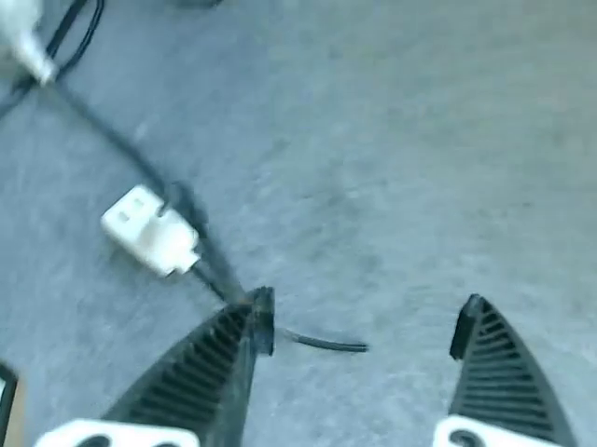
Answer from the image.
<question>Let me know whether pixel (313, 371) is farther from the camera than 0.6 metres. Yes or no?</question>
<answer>No.</answer>
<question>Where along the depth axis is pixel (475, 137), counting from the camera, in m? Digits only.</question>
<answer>0.287</answer>
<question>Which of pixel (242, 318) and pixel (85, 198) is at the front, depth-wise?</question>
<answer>pixel (242, 318)</answer>
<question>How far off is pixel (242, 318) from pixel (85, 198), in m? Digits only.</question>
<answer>0.202</answer>
